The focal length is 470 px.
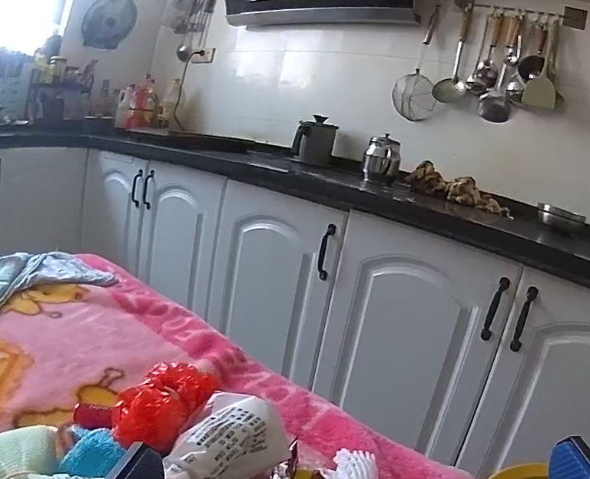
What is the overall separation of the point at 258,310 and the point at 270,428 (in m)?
0.92

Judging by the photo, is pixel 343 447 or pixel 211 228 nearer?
pixel 343 447

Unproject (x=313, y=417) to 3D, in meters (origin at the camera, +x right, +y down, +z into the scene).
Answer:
(0.016, 0.176, 0.447)

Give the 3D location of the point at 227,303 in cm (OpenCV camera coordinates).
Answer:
(-18.8, 17.2, 128.8)

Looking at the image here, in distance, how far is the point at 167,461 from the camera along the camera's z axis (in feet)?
0.79

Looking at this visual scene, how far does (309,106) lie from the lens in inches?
69.46

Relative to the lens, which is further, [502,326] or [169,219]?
[169,219]

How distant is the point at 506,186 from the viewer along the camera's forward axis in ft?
4.32

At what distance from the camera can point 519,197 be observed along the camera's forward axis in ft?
4.23

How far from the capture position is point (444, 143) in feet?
4.72

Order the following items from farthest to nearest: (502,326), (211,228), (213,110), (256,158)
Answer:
(213,110)
(256,158)
(211,228)
(502,326)

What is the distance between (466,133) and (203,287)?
36.41 inches

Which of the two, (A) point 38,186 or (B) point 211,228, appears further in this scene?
(A) point 38,186

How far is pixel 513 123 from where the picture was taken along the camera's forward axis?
1294 mm

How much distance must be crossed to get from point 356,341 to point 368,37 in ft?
3.70

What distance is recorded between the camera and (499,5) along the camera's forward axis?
1.29 meters

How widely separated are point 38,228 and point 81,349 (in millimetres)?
1385

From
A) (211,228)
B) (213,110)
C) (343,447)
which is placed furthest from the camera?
(213,110)

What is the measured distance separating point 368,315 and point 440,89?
2.727 ft

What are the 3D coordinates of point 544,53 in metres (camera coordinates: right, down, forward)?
(0.711, -0.589, 1.197)

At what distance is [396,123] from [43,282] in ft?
4.02

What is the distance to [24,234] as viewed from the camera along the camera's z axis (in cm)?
160.1

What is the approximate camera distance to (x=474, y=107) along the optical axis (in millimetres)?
1369
